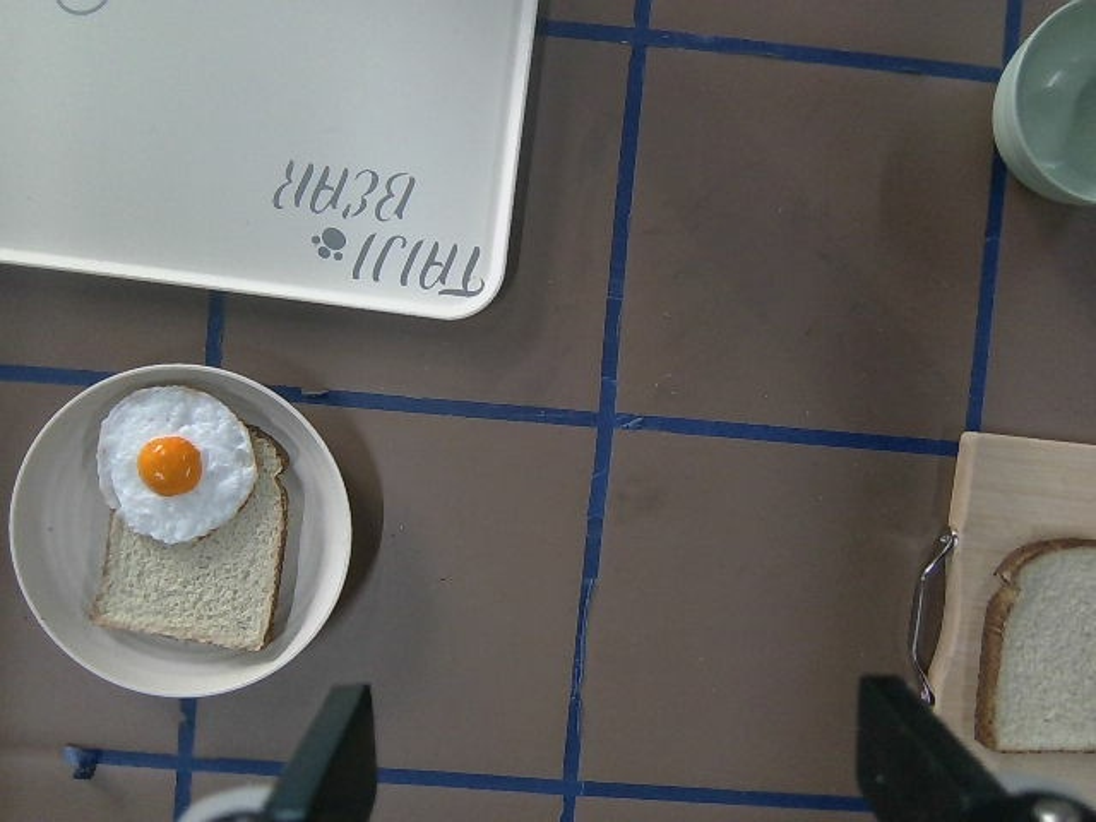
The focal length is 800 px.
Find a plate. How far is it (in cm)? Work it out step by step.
Pixel: (59, 518)
Opposite edges: (179, 365), (179, 696)
Apparent span = 696 - 365 = 331 px
Physical span ≈ 19.5 cm
Depth = focal length × physical span / apparent span = 800 × 19.5 / 331 = 47.1 cm
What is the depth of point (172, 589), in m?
0.47
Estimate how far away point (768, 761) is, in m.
0.51
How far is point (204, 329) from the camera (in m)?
0.48
